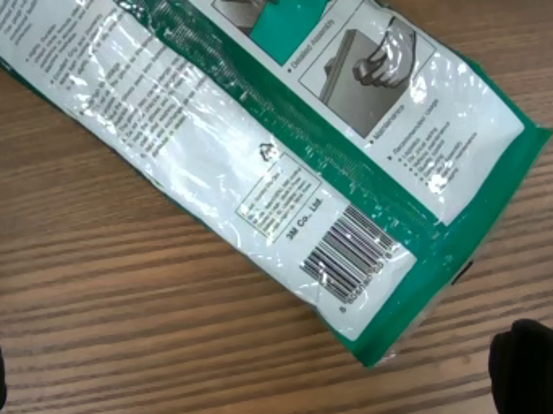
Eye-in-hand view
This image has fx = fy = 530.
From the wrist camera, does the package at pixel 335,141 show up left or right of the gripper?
right
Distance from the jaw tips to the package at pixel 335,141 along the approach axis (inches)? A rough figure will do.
5 inches
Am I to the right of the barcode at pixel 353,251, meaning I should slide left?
no
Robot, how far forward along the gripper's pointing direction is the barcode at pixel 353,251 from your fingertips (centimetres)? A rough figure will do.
12 centimetres
